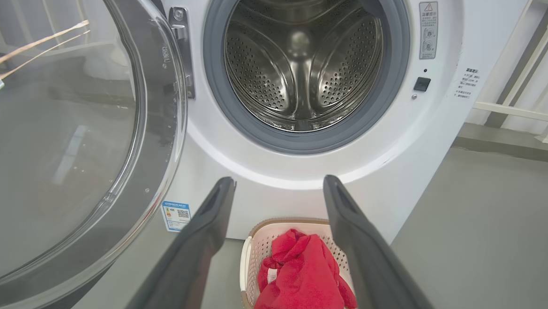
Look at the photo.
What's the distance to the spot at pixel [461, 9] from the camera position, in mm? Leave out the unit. 301
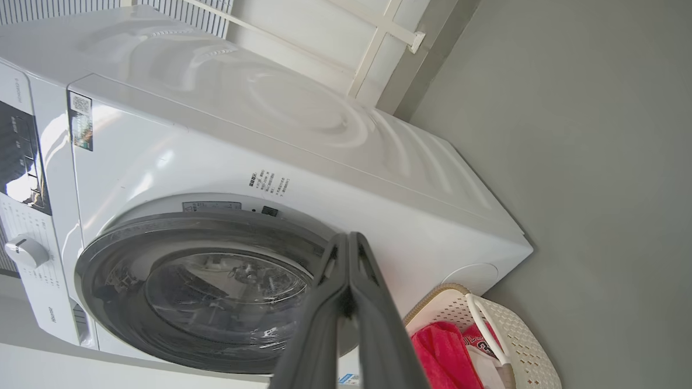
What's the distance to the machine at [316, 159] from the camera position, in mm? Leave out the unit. 411
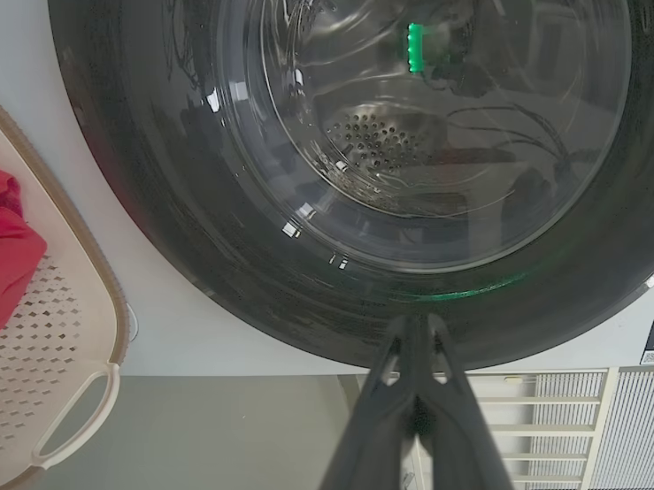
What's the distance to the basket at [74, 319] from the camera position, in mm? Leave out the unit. 512
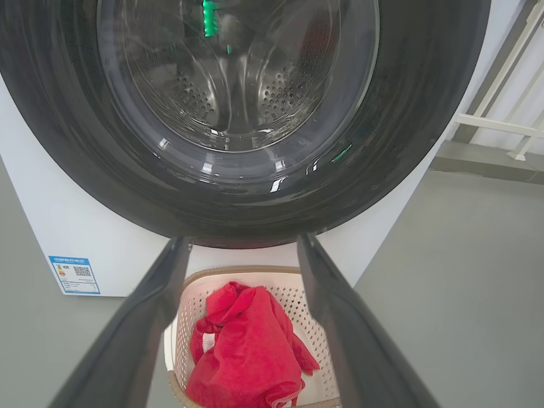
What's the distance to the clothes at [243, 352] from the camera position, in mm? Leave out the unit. 395
